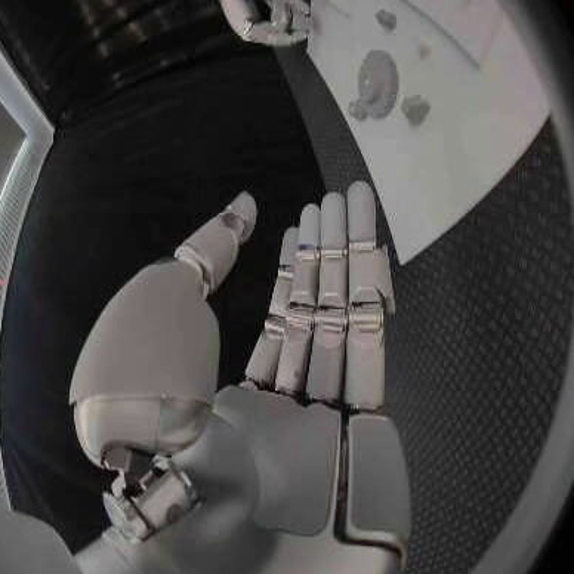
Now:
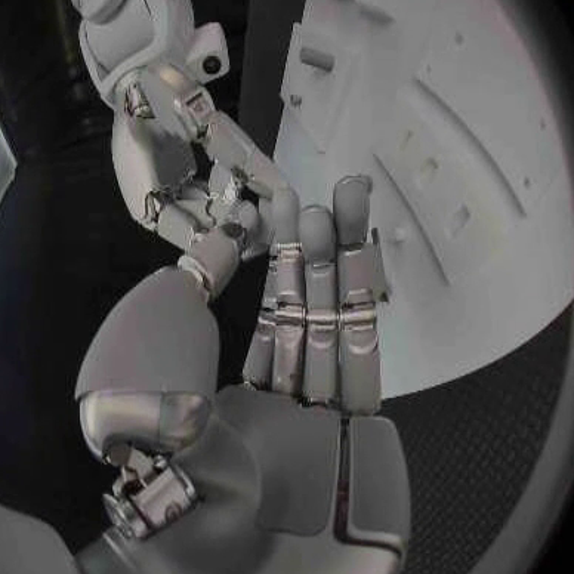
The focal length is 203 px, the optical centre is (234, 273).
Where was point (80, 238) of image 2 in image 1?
[120, 177]
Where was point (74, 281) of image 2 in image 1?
[116, 215]
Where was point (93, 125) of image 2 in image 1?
[122, 77]
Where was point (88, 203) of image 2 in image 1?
[124, 146]
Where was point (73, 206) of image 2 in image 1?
[110, 151]
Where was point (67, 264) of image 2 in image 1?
[108, 202]
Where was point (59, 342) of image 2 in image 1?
[103, 272]
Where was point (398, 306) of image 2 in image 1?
[441, 117]
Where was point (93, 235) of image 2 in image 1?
[132, 172]
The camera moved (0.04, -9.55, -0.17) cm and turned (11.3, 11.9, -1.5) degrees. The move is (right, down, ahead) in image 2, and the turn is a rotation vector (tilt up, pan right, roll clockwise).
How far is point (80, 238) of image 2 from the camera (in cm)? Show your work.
Same point in image 1: (120, 177)
Lens distortion: too large to triangulate
Depth ~ 76.1 cm
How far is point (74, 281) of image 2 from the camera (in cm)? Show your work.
Same point in image 1: (116, 215)
Lens distortion: too large to triangulate
Depth ~ 66.9 cm
